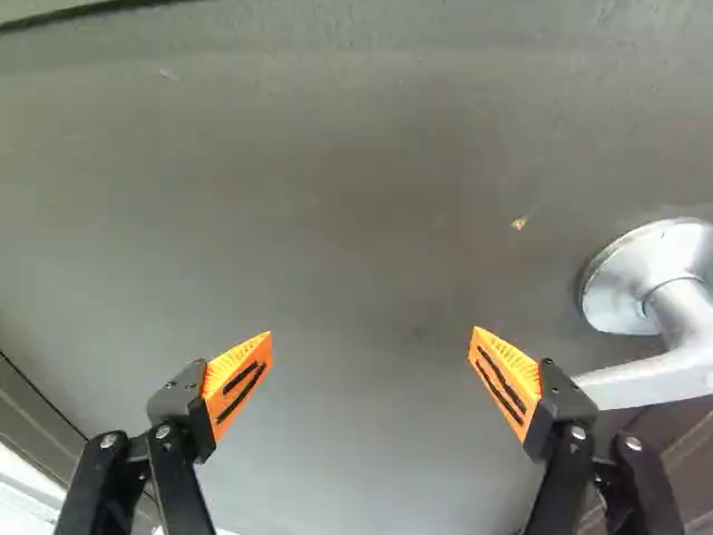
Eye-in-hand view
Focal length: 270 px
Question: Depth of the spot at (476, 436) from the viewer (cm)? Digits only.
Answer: 29.3

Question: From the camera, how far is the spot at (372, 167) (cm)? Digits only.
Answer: 16.7

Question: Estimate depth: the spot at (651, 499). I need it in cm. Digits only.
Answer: 8.0

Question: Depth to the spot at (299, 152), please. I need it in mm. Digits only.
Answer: 170

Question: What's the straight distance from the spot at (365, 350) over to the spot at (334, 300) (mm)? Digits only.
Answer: 61

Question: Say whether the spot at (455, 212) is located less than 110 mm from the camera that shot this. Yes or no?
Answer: No.

